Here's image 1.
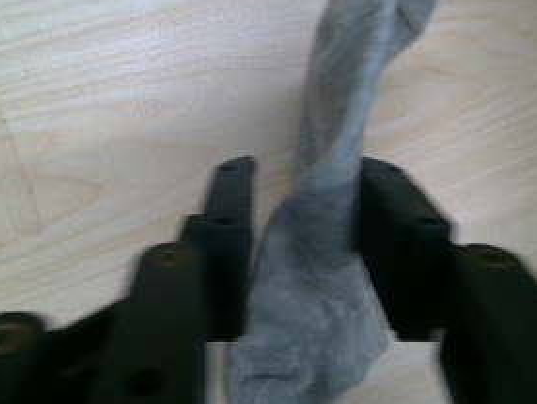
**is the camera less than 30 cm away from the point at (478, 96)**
Yes.

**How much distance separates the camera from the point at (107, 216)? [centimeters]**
15.0 cm.

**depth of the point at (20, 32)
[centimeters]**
14.4 cm.

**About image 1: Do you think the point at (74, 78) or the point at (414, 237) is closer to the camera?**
The point at (414, 237).

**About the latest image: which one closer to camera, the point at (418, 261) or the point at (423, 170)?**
The point at (418, 261).

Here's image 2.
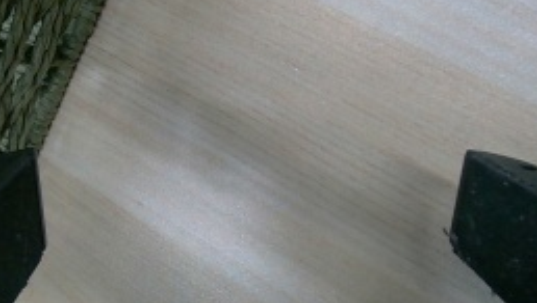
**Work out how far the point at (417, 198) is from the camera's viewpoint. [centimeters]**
12.6 cm.

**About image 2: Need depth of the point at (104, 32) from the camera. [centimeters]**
13.4 cm.

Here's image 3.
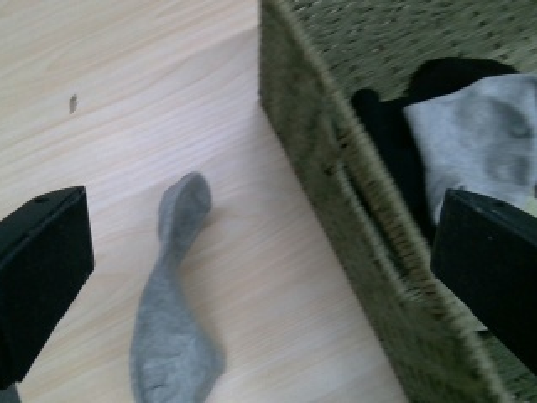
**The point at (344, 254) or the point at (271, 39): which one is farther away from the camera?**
The point at (344, 254).

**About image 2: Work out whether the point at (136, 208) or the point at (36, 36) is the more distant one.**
The point at (136, 208).

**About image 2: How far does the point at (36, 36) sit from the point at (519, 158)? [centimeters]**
12.8 cm.

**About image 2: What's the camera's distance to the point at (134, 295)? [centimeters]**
14.7 cm.

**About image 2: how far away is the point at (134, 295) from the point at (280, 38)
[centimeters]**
9.5 cm.

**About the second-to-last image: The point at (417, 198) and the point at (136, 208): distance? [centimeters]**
8.3 cm.

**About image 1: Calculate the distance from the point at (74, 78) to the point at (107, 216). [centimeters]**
4.9 cm.

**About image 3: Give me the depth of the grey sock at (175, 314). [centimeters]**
24.3 cm.

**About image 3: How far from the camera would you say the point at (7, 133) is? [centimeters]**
27.2 cm.

